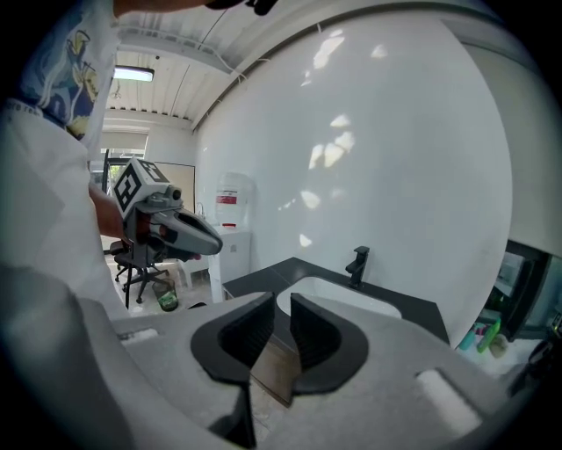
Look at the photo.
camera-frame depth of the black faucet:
50.4 centimetres.
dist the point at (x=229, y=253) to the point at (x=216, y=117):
222.1 centimetres.
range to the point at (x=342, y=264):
62.7 centimetres.
